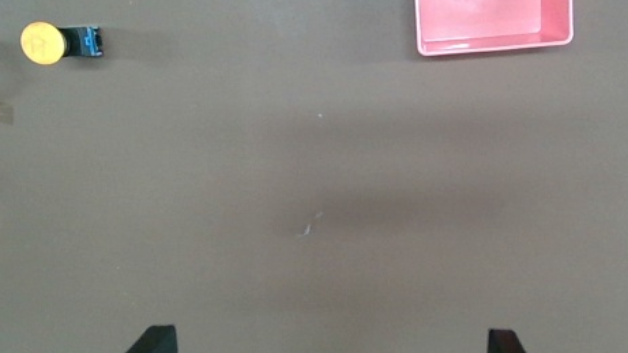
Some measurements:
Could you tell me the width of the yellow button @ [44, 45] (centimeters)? 3.9 cm
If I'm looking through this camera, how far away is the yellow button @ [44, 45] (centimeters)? 48.4 cm
